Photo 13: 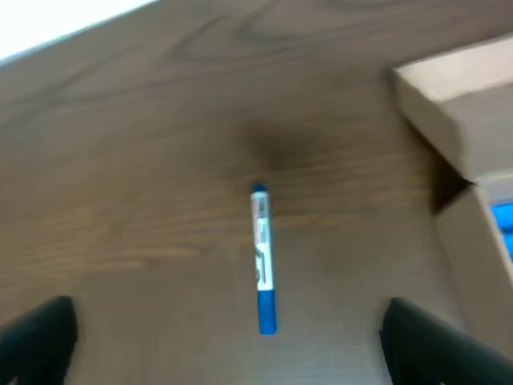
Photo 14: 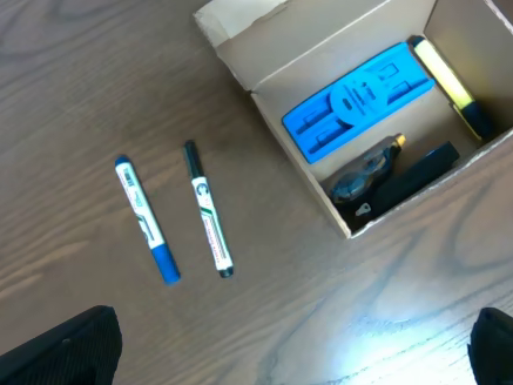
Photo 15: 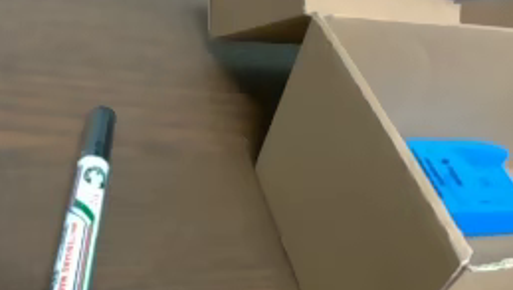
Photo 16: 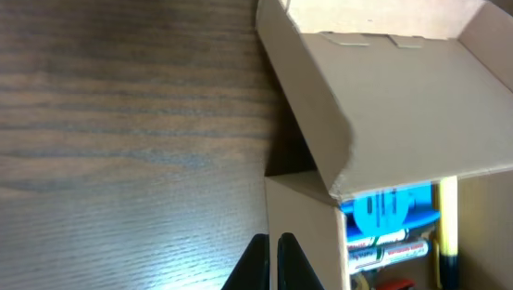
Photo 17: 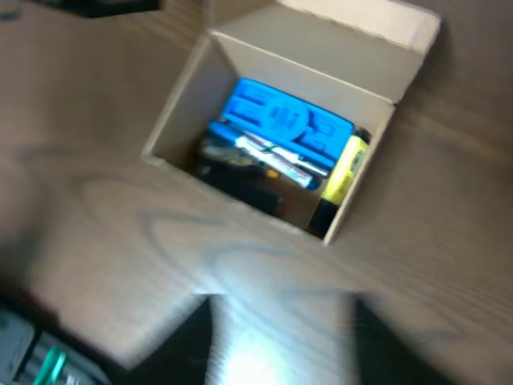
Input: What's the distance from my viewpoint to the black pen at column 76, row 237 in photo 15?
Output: 266 millimeters
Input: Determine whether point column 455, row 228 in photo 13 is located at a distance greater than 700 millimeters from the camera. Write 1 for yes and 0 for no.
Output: 0
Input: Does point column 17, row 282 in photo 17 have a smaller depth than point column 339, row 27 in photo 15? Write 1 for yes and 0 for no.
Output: 0
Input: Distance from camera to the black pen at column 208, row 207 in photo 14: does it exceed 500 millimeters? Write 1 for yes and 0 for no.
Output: 0
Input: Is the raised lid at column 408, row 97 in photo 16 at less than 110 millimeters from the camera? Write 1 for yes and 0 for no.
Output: 0
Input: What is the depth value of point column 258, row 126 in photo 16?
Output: 226 millimeters
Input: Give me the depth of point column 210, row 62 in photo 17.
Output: 354 millimeters
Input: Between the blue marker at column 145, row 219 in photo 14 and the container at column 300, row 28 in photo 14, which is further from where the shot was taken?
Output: The blue marker
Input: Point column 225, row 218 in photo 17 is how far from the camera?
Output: 412 millimeters
